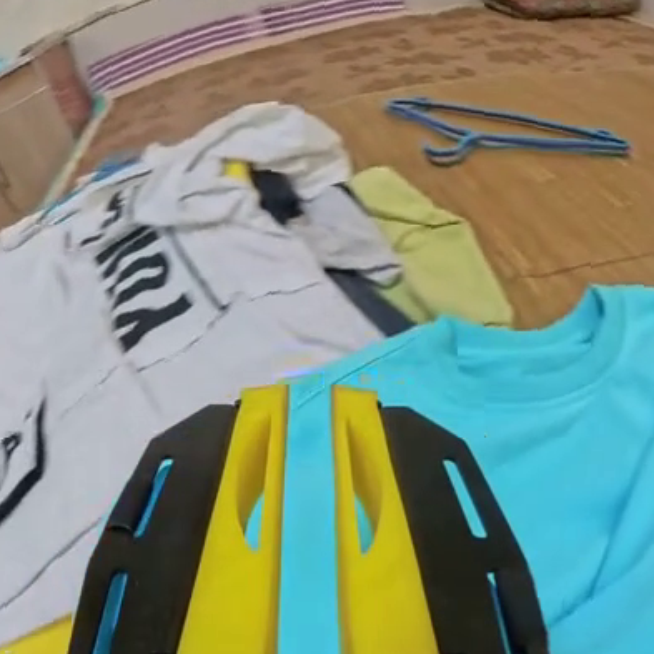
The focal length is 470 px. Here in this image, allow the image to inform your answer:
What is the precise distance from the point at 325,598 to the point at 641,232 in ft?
2.140

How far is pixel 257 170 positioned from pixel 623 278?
1.589 ft

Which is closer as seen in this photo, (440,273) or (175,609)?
(175,609)

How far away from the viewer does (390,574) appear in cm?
7.0

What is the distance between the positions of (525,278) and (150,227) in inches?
18.76

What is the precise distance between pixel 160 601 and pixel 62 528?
364 millimetres

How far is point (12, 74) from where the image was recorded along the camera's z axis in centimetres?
143.0

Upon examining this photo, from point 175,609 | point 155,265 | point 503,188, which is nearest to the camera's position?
point 175,609

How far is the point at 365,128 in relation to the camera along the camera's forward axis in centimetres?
99.6

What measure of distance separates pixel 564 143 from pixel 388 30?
1353 millimetres

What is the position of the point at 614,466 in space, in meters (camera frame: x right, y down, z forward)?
(0.247, 0.112, 0.343)

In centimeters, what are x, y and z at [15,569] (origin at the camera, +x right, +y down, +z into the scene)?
(-28.9, 21.2, 33.4)

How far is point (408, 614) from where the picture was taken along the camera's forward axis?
0.063m

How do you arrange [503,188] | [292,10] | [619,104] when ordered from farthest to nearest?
1. [292,10]
2. [619,104]
3. [503,188]

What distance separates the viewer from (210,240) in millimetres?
541

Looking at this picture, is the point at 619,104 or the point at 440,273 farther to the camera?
the point at 619,104

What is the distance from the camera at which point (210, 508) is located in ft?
0.268

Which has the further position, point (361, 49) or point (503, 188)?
point (361, 49)

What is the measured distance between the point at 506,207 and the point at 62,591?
739mm

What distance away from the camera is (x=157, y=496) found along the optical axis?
0.273 ft

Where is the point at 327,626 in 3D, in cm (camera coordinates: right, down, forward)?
(0.0, 19.3, 26.4)

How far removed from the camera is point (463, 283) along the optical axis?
556 millimetres

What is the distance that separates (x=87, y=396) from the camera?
1.403 ft
